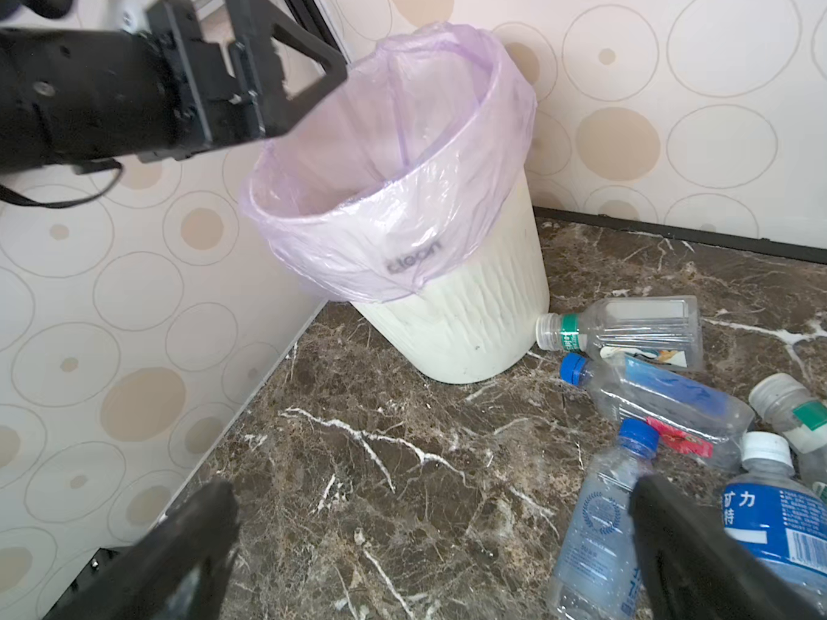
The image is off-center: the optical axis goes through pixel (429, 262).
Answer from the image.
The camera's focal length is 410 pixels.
Describe the blue-capped bottle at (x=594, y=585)'s position with the gripper's fingertips as the reference point: three values x, y, z in millimetres, camera axes x right, y down, z forward.
120, 172, 207

